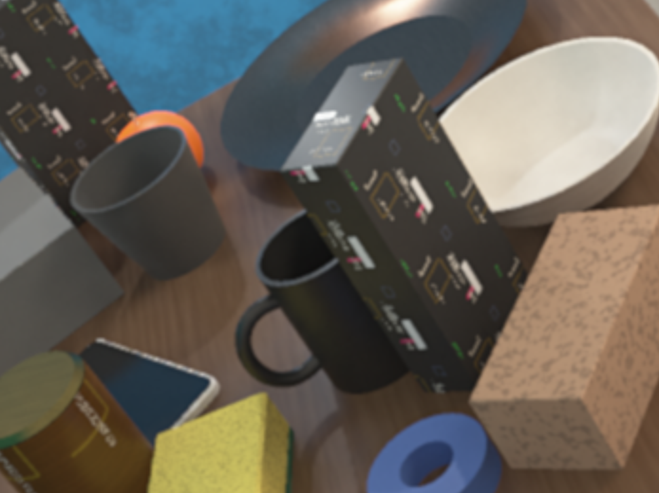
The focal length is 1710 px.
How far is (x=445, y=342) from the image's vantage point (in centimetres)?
94.4

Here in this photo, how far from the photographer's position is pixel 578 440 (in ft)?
2.82

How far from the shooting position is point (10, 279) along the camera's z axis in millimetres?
1203

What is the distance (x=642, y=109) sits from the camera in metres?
1.06

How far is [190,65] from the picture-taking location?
1686 mm

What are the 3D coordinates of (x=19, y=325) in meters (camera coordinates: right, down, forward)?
(-0.214, 0.054, 1.218)

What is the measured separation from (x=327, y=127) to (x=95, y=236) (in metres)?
0.46

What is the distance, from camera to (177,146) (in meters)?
1.23

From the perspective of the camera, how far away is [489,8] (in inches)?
50.32

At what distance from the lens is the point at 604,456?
0.86m

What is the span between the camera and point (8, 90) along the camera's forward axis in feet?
4.25

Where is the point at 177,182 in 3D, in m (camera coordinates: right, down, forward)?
(-0.103, -0.044, 1.182)

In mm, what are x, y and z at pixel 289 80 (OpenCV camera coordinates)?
(-31, -131, 1350)
